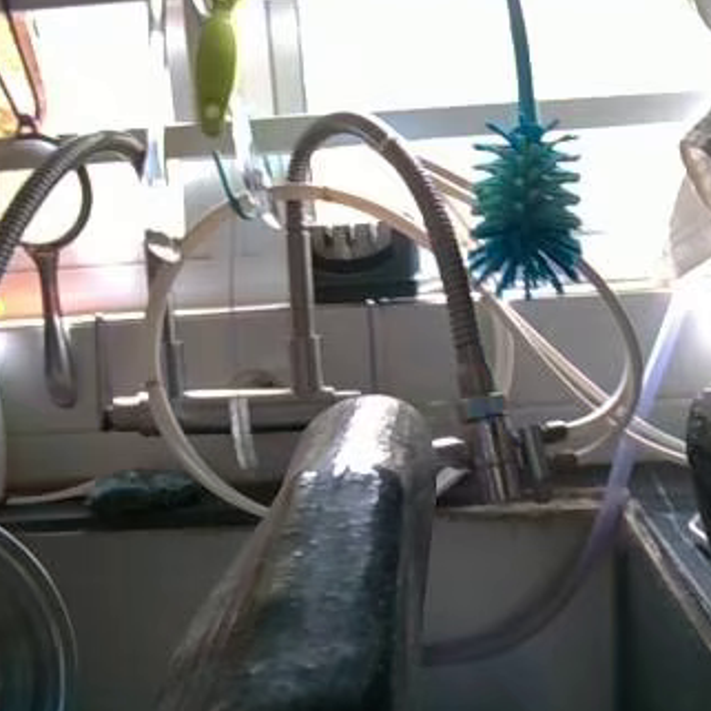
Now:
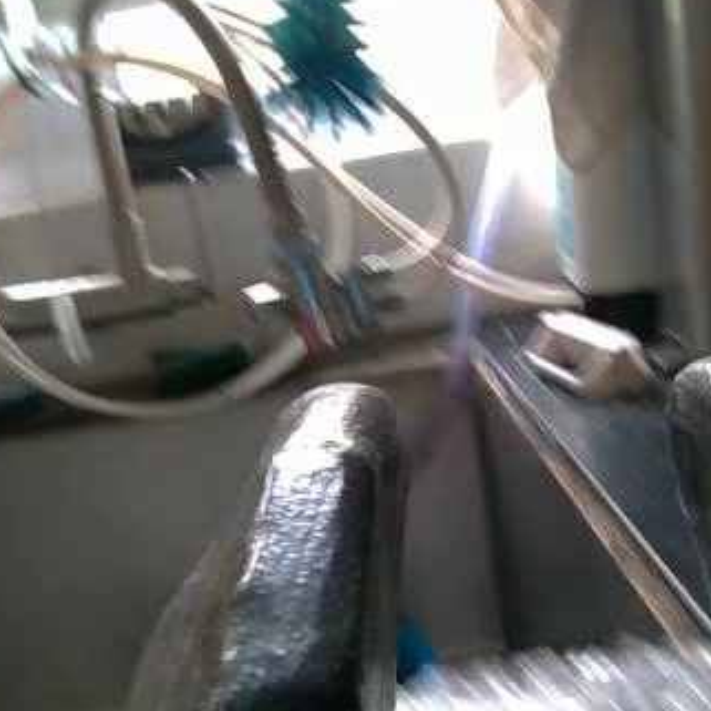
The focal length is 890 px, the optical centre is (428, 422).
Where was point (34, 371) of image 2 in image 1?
[199, 465]
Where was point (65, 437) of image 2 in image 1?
[220, 535]
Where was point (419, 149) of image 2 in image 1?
[596, 303]
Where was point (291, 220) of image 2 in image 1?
[481, 376]
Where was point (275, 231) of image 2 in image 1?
[463, 383]
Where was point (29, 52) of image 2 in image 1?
[246, 178]
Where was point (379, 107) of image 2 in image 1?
[577, 275]
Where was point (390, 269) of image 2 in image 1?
[565, 426]
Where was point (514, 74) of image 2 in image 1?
[694, 238]
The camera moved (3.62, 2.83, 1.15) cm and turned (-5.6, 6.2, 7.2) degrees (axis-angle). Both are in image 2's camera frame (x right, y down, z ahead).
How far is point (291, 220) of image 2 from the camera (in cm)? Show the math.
Match in image 1: (481, 376)
Lens distortion: small
With the camera's turn undone = (481, 376) rotated by (5.6, -6.2, -7.2) degrees = (373, 288)
Parallax in x = 373 - 291 = 82 px
Pixels from centre = 373 - 428 = -55 px
Depth = (focal length · move right - pixels from centre · move ahead) / parallax = (890 · 3.62 - (-55) · 1.15) / 82 = (3221.8 - (-63.25)) / 82 = 3285.05 / 82 = 40.1 cm
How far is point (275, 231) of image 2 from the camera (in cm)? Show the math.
Match in image 1: (463, 383)
Lens distortion: small
With the camera's turn undone = (463, 383) rotated by (5.6, -6.2, -7.2) degrees = (356, 297)
Parallax in x = 356 - 275 = 81 px
Pixels from centre = 356 - 428 = -72 px
Depth = (focal length · move right - pixels from centre · move ahead) / parallax = (890 · 3.62 - (-72) · 1.15) / 81 = (3221.8 - (-82.8)) / 81 = 3304.6 / 81 = 40.8 cm
